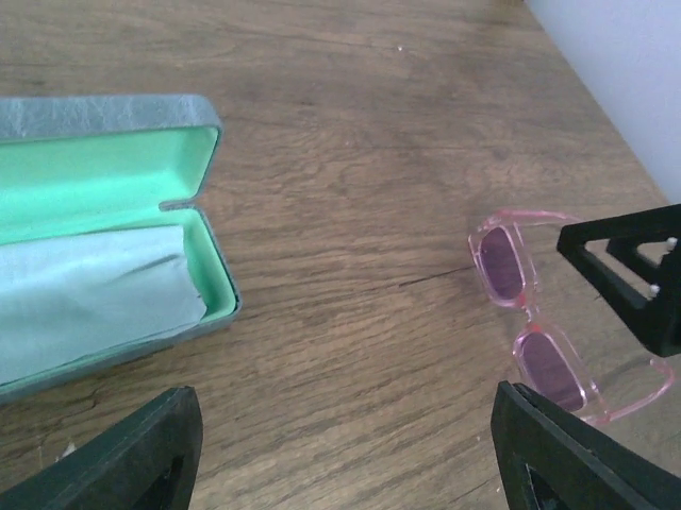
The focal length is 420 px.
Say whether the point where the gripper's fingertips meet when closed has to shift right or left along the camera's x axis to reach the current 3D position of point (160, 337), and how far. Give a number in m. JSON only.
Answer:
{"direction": "left", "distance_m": 0.081}

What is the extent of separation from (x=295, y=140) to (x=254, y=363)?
161mm

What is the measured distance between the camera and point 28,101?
0.448 ft

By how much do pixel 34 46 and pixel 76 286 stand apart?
6.37 inches

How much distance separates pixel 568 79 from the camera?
1.781 feet

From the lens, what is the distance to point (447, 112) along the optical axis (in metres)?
0.390

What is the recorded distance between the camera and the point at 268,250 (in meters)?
0.245

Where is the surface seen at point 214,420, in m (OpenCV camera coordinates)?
(-0.060, 0.075, 0.192)

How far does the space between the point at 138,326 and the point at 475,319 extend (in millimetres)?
207

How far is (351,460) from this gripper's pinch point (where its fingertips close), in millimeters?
132

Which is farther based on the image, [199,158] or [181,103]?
[199,158]

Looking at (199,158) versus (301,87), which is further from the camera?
(301,87)

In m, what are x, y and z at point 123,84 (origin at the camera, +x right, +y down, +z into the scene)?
(-0.138, -0.109, 0.258)

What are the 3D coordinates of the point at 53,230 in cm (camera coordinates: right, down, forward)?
(-13.1, -1.3, 18.6)

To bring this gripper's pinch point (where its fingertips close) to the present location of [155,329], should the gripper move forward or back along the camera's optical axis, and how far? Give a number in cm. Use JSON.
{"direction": "forward", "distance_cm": 9.0}

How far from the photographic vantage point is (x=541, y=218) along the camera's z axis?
0.370 m

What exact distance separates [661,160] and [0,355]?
0.682m

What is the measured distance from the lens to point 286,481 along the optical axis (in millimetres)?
192

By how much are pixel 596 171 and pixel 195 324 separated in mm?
452

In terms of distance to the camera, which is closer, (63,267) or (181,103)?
(181,103)

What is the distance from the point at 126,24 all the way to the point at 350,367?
0.273 m

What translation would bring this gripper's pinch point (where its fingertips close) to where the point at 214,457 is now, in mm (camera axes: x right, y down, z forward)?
(-59, 54, 90)

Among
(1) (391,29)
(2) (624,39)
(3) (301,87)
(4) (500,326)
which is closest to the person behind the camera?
(4) (500,326)

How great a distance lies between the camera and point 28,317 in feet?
0.587

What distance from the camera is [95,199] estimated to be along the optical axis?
0.636 ft

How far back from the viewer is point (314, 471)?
199mm

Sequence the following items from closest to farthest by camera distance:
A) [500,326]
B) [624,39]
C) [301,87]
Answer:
[500,326] → [301,87] → [624,39]
